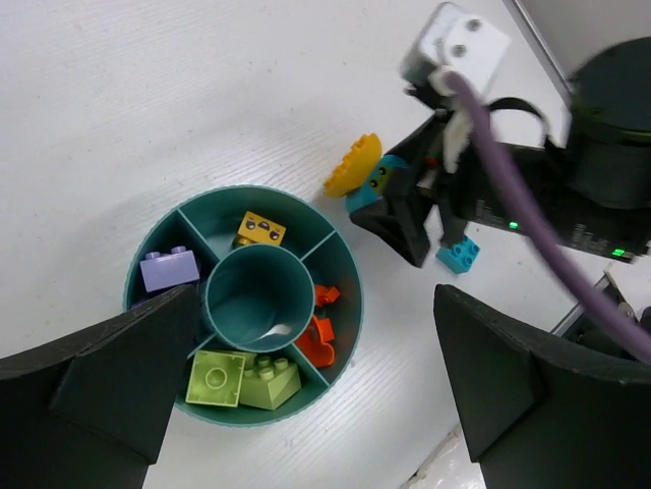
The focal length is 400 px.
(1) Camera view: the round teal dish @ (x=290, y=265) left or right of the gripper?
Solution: Left, judging by the image.
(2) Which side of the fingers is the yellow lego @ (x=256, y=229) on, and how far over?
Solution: Something like 4.6 centimeters left.
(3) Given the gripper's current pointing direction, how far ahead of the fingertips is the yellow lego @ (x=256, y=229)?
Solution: That'd be 11.3 centimeters.
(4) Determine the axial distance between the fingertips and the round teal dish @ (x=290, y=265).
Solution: It's 6.6 centimeters.
